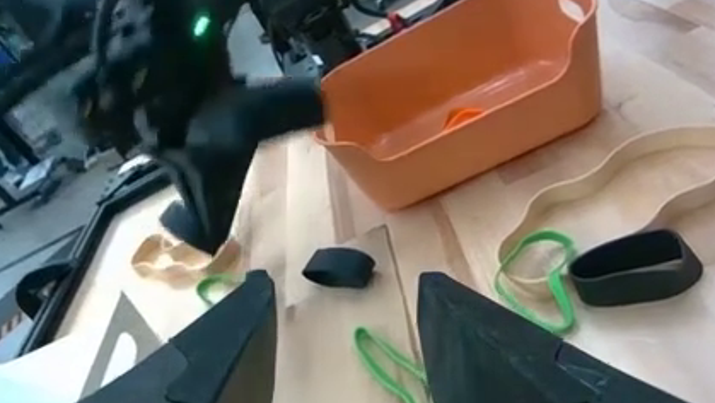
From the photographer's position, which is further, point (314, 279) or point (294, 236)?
point (294, 236)

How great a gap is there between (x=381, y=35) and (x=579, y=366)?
2.171ft

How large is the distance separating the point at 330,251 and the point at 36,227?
3.899 meters

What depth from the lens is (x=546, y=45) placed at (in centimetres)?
46.5

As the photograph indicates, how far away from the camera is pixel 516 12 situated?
1.523 ft

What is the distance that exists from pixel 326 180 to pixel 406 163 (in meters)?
0.138

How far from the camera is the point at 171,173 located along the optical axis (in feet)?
1.095

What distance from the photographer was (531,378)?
6.7 cm

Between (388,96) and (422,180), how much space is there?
124 millimetres

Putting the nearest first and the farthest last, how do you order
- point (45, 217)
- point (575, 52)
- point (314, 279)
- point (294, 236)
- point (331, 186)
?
point (575, 52), point (314, 279), point (294, 236), point (331, 186), point (45, 217)

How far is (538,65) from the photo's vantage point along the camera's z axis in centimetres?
47.6

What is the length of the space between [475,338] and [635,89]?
381 mm

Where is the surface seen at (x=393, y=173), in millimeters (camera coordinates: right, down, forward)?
(24, -20, 392)

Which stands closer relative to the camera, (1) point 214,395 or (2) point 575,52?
(1) point 214,395

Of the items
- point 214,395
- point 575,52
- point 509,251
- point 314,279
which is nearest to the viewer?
point 214,395

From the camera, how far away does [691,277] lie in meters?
0.269

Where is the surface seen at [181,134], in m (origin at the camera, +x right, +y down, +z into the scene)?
(-0.099, -0.038, 0.302)

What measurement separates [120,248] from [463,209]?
0.411 m

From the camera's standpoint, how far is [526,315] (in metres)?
0.299

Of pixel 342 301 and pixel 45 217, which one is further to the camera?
pixel 45 217

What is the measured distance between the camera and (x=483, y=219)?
0.375 metres

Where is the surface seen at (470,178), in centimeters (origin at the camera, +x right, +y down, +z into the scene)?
(8.1, -1.7, 41.4)

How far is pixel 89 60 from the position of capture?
0.264 m
